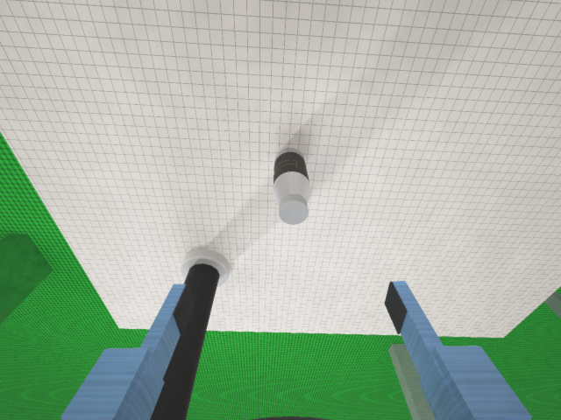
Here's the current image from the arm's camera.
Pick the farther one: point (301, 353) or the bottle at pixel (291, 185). point (301, 353)
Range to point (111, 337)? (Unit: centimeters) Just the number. 219.1
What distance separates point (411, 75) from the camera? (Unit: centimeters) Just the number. 28.5
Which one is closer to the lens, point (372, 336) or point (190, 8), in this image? point (190, 8)
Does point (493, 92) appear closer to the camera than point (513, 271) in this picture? Yes.
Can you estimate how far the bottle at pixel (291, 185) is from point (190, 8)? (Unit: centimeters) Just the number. 20.8
